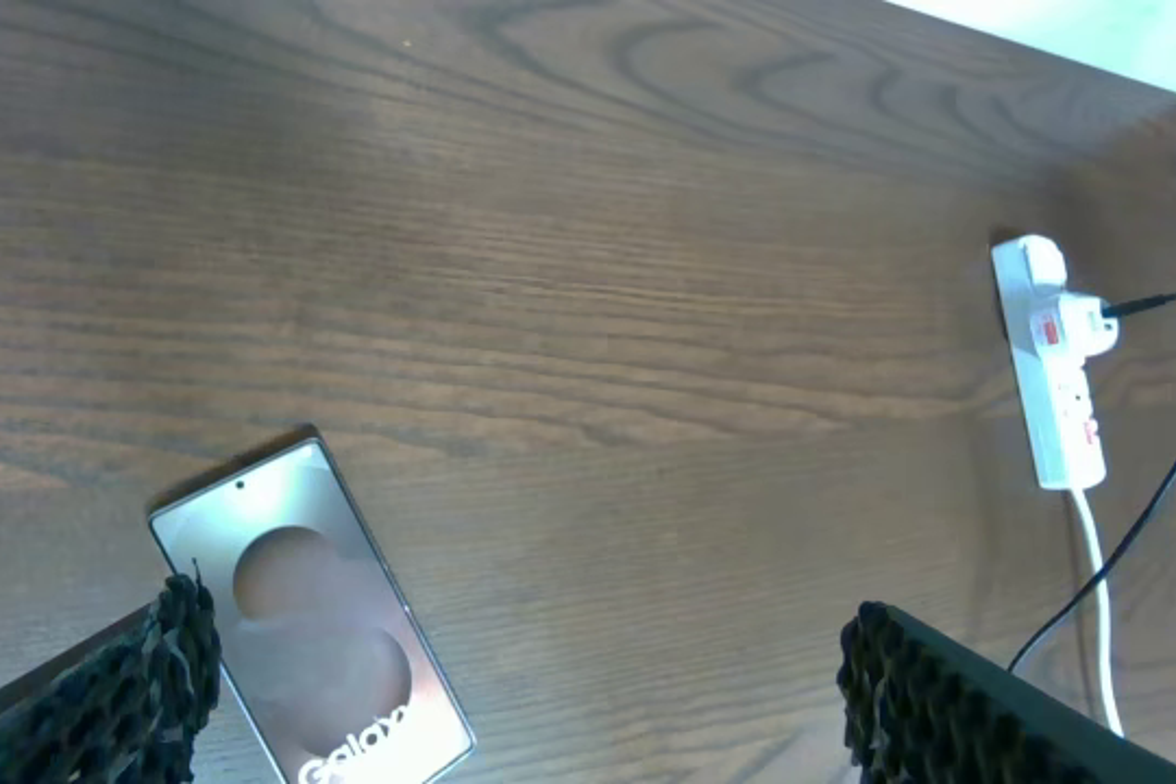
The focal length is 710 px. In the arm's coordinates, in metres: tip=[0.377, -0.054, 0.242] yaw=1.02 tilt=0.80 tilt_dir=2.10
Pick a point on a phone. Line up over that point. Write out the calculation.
Phone: at (332, 671)
Where the gripper would land: (295, 581)
Error right in the image ≈ 0.019 m
Error up in the image ≈ -0.039 m
Image right, in the arm's axes = (cos(yaw), sin(yaw)) = (cos(1.02), sin(1.02)) = (0.523, 0.852)
Image up, in the arm's axes = (-sin(yaw), cos(yaw)) = (-0.852, 0.523)
Move = error right · image right + error up · image up = 0.019 · (0.523, 0.852) + (-0.039) · (-0.852, 0.523) = (0.043, -0.004) m
New position = tip + move = (0.377, -0.054) + (0.043, -0.004) = (0.420, -0.058) m
Length of the move = √(0.043² + (-0.004)²) = 0.043 m
Lined up already (within 0.02 m)? 0.043 ≥ 0.02, so no
